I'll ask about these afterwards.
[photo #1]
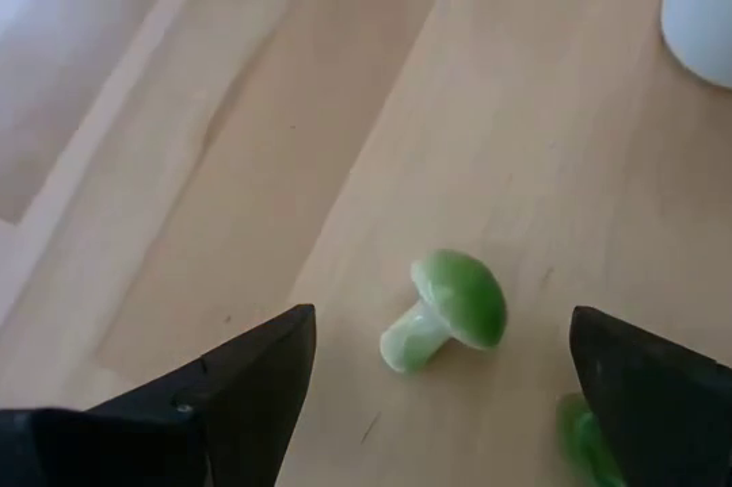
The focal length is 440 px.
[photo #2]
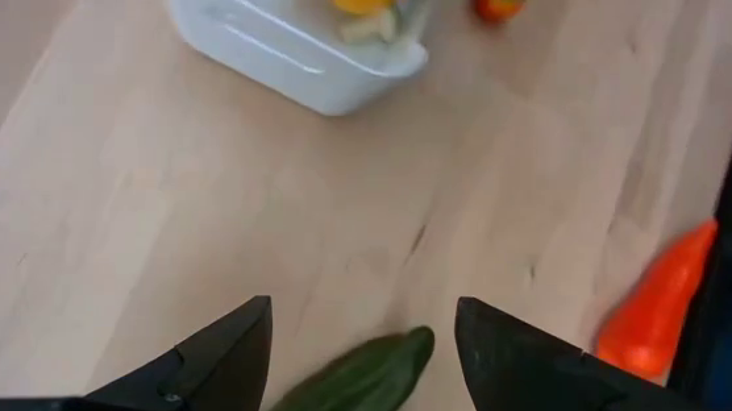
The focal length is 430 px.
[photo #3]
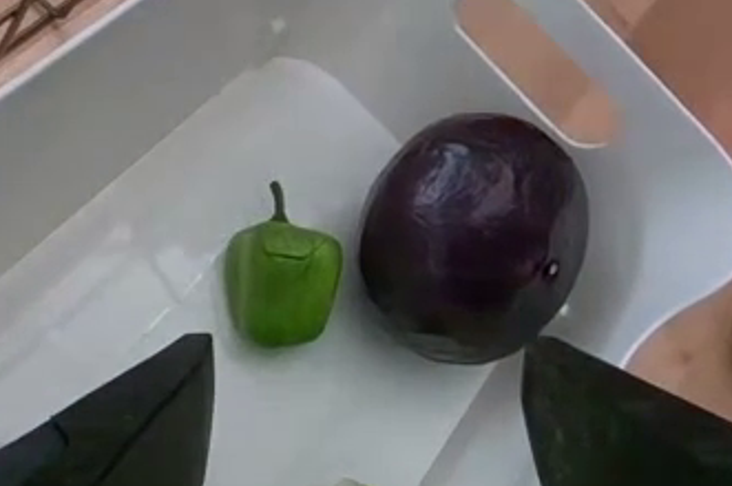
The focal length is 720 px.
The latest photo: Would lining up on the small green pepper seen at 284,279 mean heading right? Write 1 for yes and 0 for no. 0
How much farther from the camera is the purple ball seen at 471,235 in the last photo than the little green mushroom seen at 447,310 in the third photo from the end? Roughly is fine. 6cm
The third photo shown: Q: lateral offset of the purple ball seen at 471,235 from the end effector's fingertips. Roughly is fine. 3cm to the right
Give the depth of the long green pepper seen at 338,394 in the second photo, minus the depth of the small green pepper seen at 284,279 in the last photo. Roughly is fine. 5cm
